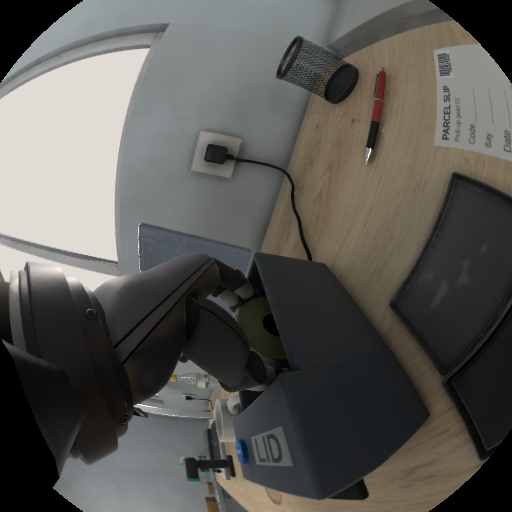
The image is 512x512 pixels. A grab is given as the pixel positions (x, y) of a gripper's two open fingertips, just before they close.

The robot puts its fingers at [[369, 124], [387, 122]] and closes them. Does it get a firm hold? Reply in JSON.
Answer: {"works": true}

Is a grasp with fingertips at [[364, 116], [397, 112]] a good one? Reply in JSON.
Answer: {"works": true}

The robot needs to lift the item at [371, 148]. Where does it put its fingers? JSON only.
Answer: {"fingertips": [[370, 113], [390, 109]]}

